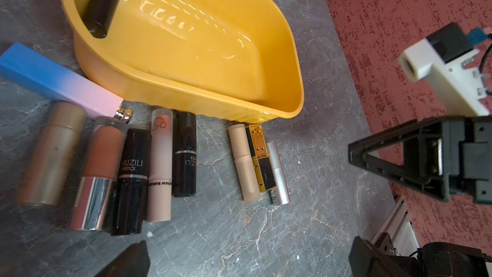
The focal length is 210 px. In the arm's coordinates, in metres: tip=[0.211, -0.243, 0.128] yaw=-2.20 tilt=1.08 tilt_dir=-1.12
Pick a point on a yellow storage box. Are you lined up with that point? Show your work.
Yellow storage box: pixel (161, 87)
Spot straight below the gripper: (152, 244)
Gap right in the image ≈ -0.033 m (measured in the arm's xy plane; from this camera angle, the point appears right of the landing spot)
Gap up in the image ≈ 0.098 m
Image right, in the arm's axes = (cos(yaw), sin(yaw)) = (cos(-2.20), sin(-2.20)) = (-0.589, -0.808)
Image up, in the arm's axes = (-sin(yaw), cos(yaw)) = (0.808, -0.589)
Move = gap right · image right + gap up · image up = -0.033 · (-0.589, -0.808) + 0.098 · (0.808, -0.589) = (0.099, -0.031) m
Goal = tip + move = (0.211, -0.243) + (0.099, -0.031) = (0.310, -0.274) m
Distance to move = √(0.099² + (-0.031)²) = 0.104 m
Lined up (within 0.02 m)? 0.104 ≥ 0.02, so no
